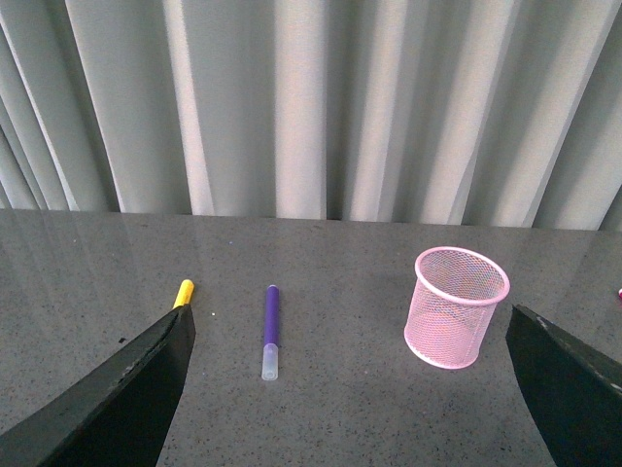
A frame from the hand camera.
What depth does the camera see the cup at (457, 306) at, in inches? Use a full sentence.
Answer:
The range from the camera to the cup at (457, 306) is 13.8 inches.
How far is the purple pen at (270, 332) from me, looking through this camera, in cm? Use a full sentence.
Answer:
Measured from the camera, the purple pen at (270, 332) is 42.5 centimetres away.
